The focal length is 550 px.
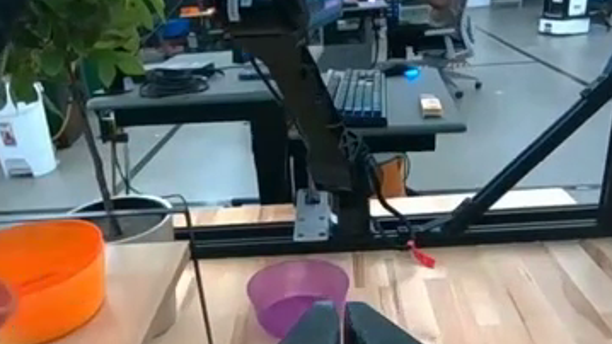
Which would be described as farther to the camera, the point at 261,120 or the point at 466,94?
the point at 466,94

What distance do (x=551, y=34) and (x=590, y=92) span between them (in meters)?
5.82

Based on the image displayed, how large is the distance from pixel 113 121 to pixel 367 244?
27.34 inches

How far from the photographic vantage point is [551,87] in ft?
15.34

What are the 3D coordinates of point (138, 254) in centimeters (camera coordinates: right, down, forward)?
(-15.4, 7.6, 49.8)

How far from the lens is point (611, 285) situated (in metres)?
0.65

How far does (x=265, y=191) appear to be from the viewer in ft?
3.90

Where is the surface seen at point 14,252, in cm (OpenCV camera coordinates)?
(-24.1, 6.7, 44.3)

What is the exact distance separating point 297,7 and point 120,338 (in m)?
0.33

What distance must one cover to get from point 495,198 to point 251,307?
1.171 ft

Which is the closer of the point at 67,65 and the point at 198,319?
the point at 67,65

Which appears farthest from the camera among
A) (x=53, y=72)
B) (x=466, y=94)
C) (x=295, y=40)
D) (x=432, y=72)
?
(x=466, y=94)

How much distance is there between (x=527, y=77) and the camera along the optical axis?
504.3 centimetres

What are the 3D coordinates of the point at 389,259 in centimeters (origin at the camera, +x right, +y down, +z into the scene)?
(11.3, 12.1, 75.1)

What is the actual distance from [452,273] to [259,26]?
15.39 inches

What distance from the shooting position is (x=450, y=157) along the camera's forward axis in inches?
132.80

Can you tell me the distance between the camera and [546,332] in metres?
0.58

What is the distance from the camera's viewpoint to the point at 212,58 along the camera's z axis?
147.0 centimetres

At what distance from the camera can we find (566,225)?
30.19 inches

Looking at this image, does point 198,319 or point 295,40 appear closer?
point 295,40

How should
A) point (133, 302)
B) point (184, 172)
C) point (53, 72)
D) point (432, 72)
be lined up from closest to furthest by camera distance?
point (133, 302) < point (53, 72) < point (432, 72) < point (184, 172)

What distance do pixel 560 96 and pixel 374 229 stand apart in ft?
13.61

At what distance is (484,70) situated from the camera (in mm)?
5239
